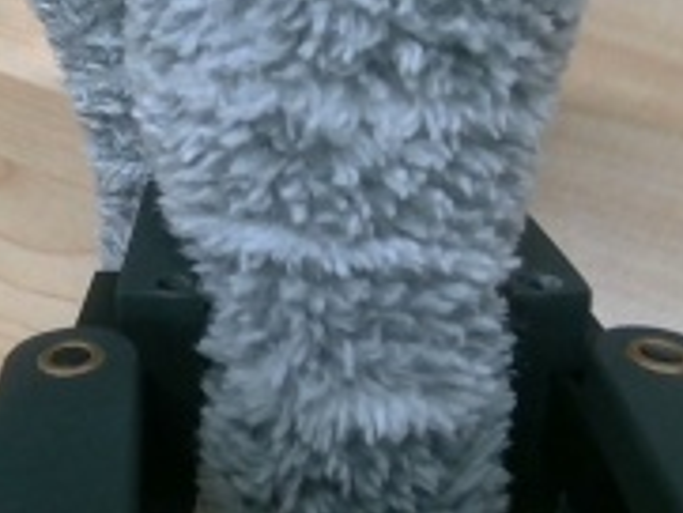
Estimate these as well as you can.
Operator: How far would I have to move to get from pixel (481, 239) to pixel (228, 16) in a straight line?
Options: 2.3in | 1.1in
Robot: 1.1in
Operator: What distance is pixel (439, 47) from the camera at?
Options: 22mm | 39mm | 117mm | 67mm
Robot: 67mm
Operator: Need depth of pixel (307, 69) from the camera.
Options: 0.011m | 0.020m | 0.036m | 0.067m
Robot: 0.067m
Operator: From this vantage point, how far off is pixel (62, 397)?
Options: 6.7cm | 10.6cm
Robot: 6.7cm
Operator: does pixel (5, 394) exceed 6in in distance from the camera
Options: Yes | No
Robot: No
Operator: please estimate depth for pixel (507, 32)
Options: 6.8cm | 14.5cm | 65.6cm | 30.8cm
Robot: 6.8cm
